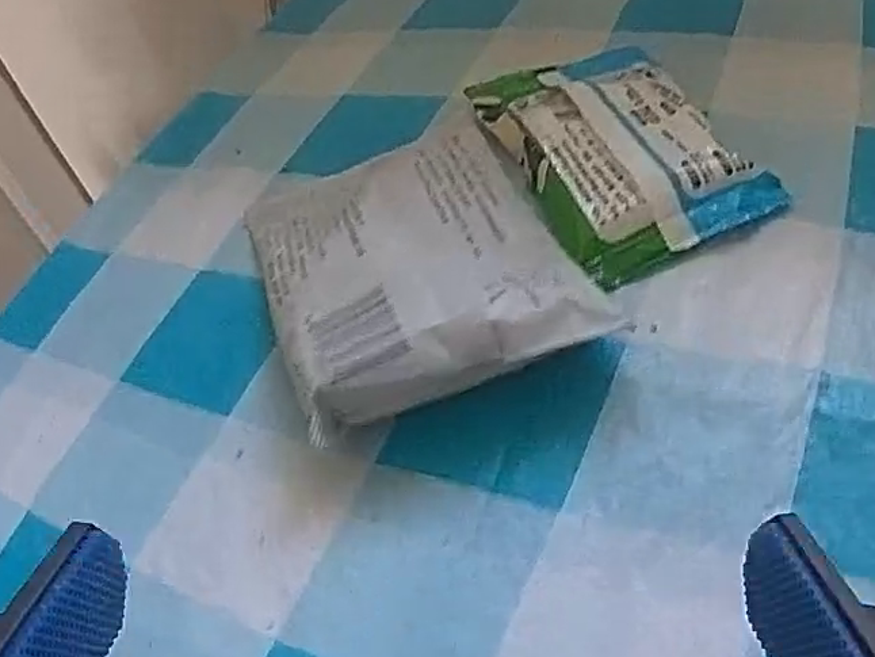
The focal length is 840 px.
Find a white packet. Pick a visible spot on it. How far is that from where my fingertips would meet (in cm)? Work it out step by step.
Where the fingertips would meet: at (447, 535), depth ≈ 12.9 cm
White packet: at (417, 278), depth ≈ 24.3 cm
Ahead = object depth − fingertip depth = 24.3 − 12.9 = 11.4 cm
Right of the fingertips ≈ -0.8 cm
Down from the fingertips ≈ -4.4 cm
Straight-line distance = √(ahead² + right² + down²) = √(11.4² + (-0.8)² + (-4.4)²) = 12.2 cm
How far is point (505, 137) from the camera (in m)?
0.301
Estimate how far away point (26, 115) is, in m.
0.800
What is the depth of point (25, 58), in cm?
73.2
